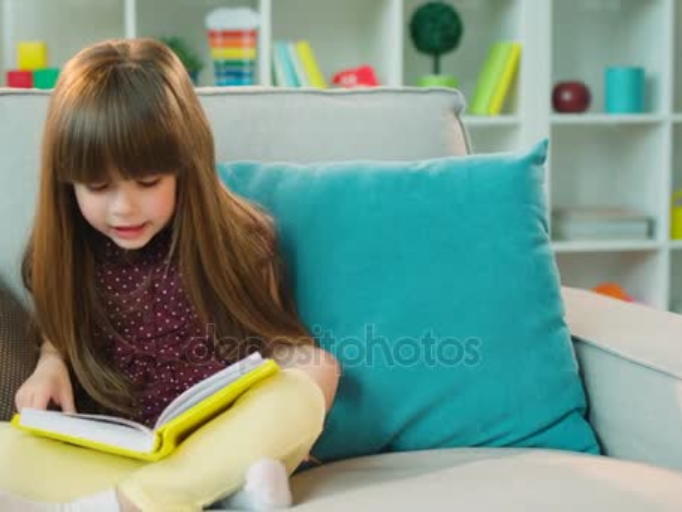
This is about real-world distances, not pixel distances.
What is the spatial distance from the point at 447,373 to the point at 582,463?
0.21 metres

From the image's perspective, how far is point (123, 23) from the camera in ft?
9.95

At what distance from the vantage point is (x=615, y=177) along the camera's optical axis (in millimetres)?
3372

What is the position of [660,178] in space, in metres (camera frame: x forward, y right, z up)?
(3.11, 0.95, 0.23)

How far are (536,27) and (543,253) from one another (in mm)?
1738

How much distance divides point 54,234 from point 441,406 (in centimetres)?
54

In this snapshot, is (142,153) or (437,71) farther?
(437,71)

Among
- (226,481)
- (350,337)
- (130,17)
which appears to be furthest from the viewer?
(130,17)

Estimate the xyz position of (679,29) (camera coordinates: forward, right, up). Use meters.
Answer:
(3.36, 1.09, 0.73)

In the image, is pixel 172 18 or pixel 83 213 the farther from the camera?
pixel 172 18

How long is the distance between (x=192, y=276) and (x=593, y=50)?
233 cm

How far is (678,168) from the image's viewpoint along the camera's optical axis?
3414mm

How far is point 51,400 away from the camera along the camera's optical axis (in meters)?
1.29

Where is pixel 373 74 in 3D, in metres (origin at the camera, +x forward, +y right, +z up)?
(2.95, 0.09, 0.51)

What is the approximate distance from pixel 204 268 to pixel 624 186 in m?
2.25

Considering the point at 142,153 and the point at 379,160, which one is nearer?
the point at 142,153

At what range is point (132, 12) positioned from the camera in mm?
2785

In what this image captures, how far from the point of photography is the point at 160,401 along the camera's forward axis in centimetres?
138

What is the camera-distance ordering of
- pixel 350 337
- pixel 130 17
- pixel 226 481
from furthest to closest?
pixel 130 17, pixel 350 337, pixel 226 481

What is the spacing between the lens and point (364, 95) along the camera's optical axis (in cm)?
164

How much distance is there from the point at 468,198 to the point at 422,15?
5.78ft

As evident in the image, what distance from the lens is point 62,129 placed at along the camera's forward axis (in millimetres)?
1246

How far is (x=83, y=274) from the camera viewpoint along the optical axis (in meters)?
1.38
